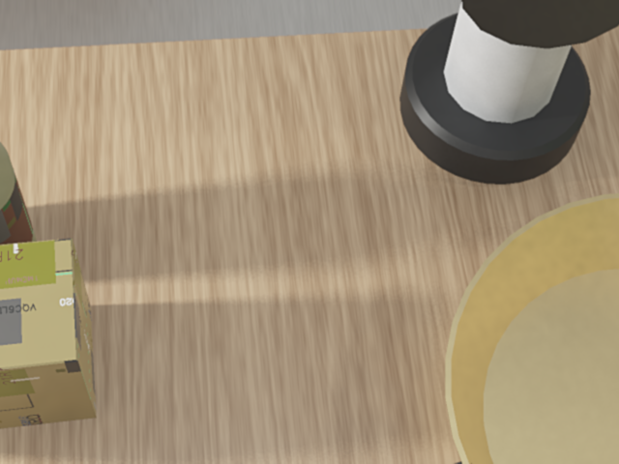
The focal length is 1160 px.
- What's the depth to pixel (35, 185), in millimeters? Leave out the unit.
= 680
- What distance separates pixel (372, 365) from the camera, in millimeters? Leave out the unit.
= 634
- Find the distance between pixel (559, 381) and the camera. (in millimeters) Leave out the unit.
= 631
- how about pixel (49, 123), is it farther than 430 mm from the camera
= yes
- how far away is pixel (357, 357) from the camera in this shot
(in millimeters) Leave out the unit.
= 636
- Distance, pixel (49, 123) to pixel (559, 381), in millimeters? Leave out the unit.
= 337
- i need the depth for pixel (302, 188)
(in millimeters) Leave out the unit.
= 687
